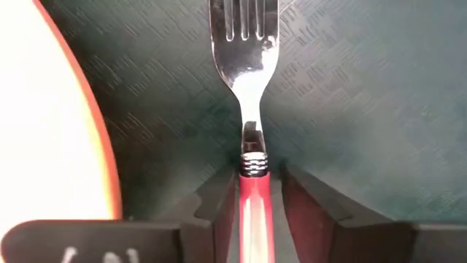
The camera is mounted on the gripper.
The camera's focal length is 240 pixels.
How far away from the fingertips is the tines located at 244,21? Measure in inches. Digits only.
2.5
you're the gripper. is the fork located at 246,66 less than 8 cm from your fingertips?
Yep.
